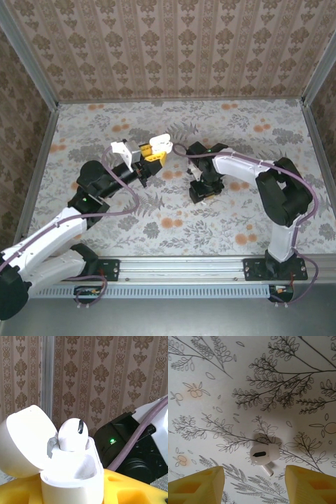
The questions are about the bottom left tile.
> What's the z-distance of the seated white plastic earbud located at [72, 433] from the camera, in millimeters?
80 mm
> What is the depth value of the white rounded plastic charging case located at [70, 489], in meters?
0.055 m
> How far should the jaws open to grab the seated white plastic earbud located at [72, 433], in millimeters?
13 mm
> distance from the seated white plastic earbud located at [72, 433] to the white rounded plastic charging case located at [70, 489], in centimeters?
2.8 cm
